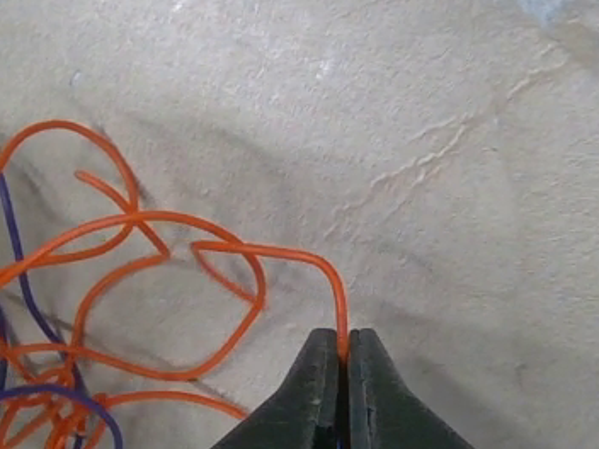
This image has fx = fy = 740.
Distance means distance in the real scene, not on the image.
**How far are the spot at pixel (220, 417) and the spot at pixel (113, 415) from each other?**
It comes to 2.9 cm.

**Tell me the distance between the camera and the spot at pixel (113, 415).**
About 18.7 cm.

**Tell me the distance from the viewpoint to the spot at pixel (174, 16).**
Close to 17.0 cm.

**What is the depth value of the spot at pixel (286, 313)?**
Around 17.1 cm.

**Where along the depth axis is the spot at pixel (358, 257), counting from the camera?**
The depth is 16.4 cm.

**At what distance from the camera does the spot at pixel (145, 403) appear?**
Roughly 18.4 cm.

